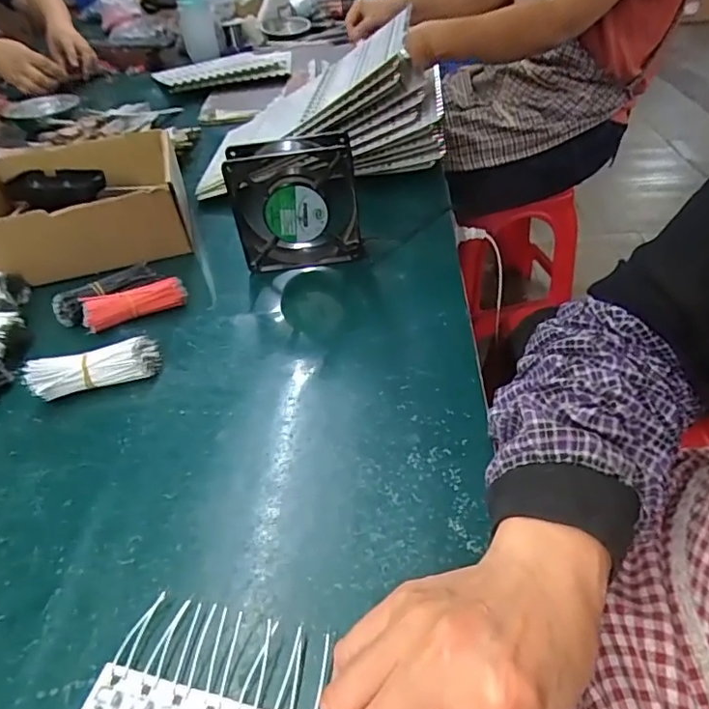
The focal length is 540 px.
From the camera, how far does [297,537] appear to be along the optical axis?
333 mm

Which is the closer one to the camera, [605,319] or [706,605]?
[706,605]

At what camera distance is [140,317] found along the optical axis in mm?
531

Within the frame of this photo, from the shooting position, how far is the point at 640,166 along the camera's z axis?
2.17 meters

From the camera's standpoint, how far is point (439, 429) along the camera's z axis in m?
0.39

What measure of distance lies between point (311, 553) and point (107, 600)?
120 mm

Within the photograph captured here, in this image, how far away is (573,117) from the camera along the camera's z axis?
1040mm

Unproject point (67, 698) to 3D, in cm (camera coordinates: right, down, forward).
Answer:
(-14.6, 17.5, 27.7)

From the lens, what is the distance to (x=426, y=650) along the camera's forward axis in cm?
20.4

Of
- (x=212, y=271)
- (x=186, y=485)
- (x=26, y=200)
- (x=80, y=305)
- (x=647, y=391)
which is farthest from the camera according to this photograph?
(x=26, y=200)

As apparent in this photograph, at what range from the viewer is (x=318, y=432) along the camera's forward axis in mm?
395

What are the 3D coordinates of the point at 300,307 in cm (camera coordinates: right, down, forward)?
(-5.7, -5.0, 58.0)

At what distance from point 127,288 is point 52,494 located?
0.23 metres

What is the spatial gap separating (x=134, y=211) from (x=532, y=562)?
0.51 metres

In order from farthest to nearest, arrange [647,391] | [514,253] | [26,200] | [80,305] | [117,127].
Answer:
[514,253] > [117,127] > [26,200] > [80,305] > [647,391]

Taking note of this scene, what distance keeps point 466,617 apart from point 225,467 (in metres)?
0.22

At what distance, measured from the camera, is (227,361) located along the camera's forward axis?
46.6cm

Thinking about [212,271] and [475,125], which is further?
[475,125]

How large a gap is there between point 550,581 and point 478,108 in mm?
1073

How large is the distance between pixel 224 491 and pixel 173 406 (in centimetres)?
10.4

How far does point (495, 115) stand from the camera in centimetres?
107.0

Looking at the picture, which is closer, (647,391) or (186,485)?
(647,391)

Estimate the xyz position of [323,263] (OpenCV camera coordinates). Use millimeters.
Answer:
(-33, -96, 573)
